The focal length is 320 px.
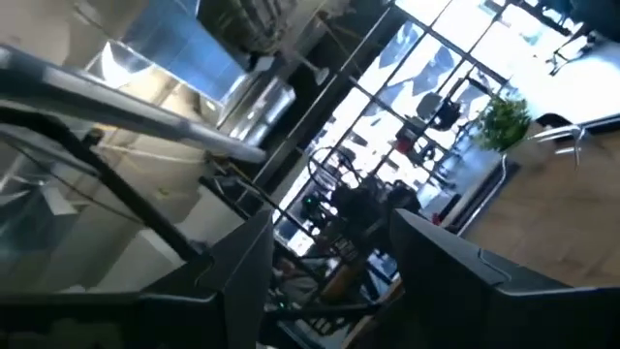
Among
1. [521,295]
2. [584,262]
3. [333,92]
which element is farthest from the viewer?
[333,92]

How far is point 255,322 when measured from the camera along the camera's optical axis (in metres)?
0.080

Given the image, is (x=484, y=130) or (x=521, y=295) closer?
(x=521, y=295)

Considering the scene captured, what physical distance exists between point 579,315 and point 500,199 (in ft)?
2.488

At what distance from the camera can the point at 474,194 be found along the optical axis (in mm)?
792

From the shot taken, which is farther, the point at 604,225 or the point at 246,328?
the point at 604,225

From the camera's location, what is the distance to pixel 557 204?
1.674 ft

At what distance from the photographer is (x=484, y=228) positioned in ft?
2.173

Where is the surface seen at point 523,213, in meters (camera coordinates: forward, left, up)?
(0.579, -0.398, -0.071)

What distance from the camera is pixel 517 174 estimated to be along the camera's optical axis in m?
0.709

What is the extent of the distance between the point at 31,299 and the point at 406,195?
62.7cm

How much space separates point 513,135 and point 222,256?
2.336 feet

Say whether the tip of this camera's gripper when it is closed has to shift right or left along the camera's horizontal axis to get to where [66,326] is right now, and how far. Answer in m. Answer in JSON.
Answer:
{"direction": "left", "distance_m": 0.038}

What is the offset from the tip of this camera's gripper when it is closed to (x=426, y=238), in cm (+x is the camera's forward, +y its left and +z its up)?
(-2.7, -2.0, 0.2)

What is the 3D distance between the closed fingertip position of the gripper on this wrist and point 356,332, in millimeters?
796

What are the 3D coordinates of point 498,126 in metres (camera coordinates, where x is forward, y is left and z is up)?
(0.648, -0.392, 0.100)

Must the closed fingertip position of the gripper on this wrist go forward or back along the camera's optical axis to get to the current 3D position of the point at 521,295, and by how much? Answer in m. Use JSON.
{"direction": "back", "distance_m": 0.054}

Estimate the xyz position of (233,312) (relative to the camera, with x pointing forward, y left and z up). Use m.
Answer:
(0.063, 0.015, -0.028)

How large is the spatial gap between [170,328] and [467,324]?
5.9 cm

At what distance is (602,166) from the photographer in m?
0.480

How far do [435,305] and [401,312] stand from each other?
2.346ft

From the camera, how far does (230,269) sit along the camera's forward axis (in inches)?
2.57

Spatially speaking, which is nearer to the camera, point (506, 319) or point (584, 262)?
point (506, 319)

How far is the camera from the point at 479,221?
0.707 meters

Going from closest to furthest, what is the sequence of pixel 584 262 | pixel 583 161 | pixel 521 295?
pixel 521 295
pixel 584 262
pixel 583 161

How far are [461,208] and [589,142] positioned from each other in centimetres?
30.2

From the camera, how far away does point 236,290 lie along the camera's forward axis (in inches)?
2.55
